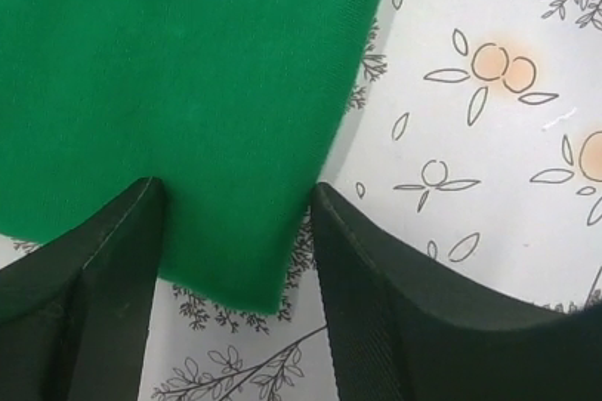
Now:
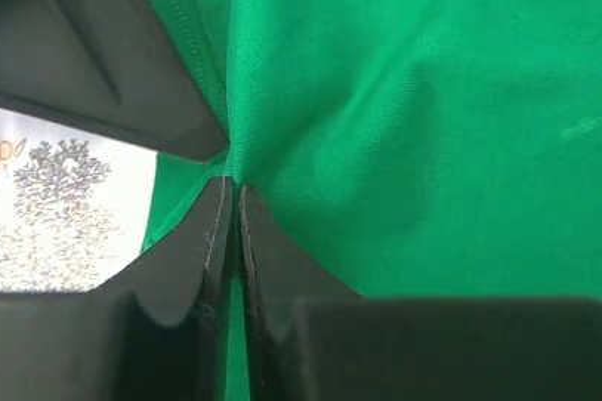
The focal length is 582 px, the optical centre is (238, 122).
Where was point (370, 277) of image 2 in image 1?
out of view
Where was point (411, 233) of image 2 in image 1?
out of view
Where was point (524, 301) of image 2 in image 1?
on the gripper
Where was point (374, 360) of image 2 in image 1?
on the gripper
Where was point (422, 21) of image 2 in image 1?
out of view
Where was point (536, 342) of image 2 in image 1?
on the gripper
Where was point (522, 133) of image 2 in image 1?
out of view
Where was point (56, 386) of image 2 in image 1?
on the gripper
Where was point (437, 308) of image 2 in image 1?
on the gripper
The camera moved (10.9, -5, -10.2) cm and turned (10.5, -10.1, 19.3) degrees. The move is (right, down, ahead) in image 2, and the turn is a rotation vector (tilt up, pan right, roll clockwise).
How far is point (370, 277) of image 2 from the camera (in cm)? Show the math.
Match in image 1: out of view, so can't triangulate
Depth ≈ 18.4 cm
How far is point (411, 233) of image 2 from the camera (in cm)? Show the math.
Match in image 1: out of view, so can't triangulate
Depth ≈ 18.2 cm
